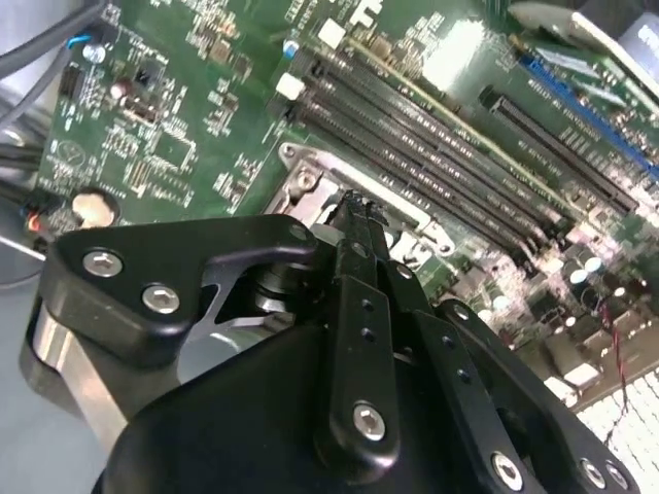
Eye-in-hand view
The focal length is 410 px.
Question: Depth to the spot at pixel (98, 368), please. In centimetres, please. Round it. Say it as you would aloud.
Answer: Six centimetres

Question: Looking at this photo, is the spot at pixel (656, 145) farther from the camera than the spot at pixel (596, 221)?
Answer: No

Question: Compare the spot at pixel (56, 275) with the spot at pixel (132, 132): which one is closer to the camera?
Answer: The spot at pixel (56, 275)

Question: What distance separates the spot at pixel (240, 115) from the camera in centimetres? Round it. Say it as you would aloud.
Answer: Eighteen centimetres

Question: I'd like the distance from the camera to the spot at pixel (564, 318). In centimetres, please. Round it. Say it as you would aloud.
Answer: Twenty-two centimetres

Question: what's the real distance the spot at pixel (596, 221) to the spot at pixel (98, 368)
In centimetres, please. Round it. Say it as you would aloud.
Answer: Twenty-two centimetres

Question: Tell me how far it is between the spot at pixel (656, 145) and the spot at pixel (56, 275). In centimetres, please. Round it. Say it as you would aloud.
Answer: Twenty-one centimetres

